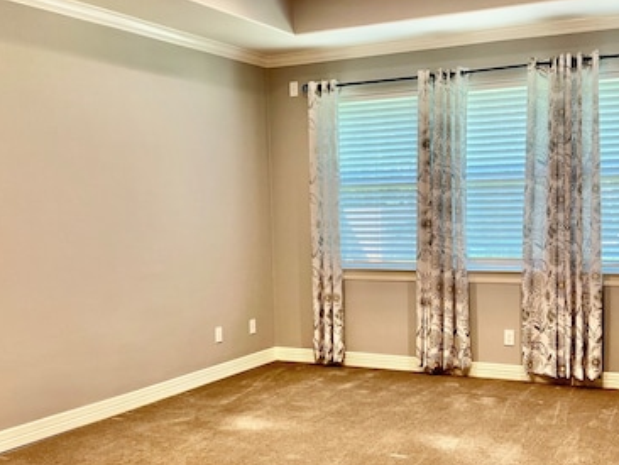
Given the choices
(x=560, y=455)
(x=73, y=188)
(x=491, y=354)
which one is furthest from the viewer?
(x=491, y=354)

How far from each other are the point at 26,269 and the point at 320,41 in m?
2.82

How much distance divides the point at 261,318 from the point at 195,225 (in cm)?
118

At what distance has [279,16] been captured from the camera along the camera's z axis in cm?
575

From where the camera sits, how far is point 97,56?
512 centimetres

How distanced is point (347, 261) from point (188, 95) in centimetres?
186

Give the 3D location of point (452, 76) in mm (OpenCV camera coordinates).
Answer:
(1081, -1171, 5958)

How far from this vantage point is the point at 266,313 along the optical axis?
267 inches

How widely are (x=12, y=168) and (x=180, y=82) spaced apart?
163 centimetres

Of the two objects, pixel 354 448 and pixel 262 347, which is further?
pixel 262 347

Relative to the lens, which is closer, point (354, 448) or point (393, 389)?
point (354, 448)

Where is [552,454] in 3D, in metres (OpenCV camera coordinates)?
(1.30, 1.19, 4.12)

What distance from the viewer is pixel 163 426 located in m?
4.84

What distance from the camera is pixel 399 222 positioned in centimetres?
634

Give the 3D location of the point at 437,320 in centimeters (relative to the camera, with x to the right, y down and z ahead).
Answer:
(100, 69, 607)

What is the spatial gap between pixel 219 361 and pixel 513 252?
2.43 metres

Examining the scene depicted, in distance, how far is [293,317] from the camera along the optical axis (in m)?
6.82

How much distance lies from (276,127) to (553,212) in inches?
98.1

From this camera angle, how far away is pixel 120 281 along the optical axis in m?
5.27

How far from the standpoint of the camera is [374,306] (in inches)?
254

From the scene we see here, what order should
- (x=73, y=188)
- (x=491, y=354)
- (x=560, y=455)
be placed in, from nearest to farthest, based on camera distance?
(x=560, y=455) < (x=73, y=188) < (x=491, y=354)

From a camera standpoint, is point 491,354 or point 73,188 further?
point 491,354

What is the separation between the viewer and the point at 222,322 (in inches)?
245
